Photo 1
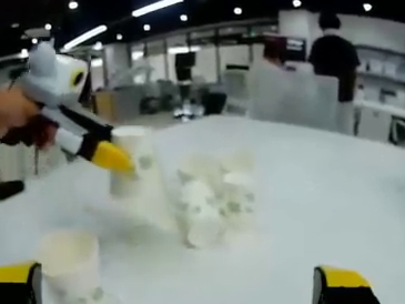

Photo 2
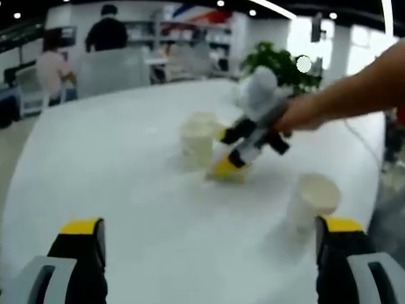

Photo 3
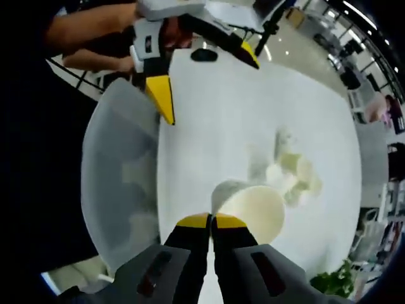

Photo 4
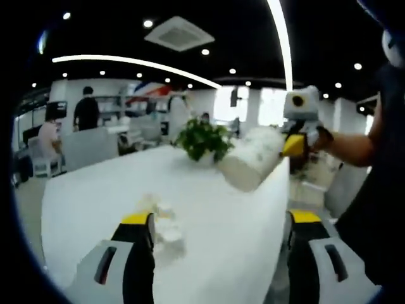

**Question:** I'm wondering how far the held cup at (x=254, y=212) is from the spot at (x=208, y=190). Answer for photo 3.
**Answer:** 240 mm

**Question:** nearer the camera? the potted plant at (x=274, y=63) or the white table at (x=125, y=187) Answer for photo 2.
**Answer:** the white table

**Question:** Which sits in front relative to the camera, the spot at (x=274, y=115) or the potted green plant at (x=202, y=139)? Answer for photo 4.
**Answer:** the potted green plant at (x=202, y=139)

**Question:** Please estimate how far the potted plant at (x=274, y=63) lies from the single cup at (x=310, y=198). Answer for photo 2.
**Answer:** 654 mm

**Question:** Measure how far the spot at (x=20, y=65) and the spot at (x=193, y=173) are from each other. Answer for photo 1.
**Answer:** 6523 mm

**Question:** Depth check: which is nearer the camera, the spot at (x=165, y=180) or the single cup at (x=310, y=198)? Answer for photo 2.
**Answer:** the single cup at (x=310, y=198)

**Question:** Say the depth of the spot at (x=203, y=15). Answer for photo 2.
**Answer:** 4662 mm

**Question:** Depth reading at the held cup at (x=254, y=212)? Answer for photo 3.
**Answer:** 101 mm

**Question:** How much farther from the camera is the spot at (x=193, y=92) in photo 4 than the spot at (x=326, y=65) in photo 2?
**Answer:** 2288 mm

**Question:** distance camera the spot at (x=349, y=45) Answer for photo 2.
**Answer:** 3239 mm

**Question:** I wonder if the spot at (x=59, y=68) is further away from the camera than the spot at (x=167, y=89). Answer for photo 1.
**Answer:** no

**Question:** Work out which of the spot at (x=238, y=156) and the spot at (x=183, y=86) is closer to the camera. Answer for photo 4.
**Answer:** the spot at (x=238, y=156)

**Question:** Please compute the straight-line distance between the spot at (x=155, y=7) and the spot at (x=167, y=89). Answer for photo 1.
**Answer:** 2140 mm

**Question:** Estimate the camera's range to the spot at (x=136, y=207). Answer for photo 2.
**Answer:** 299 mm

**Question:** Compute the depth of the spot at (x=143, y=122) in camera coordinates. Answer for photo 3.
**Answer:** 318 mm

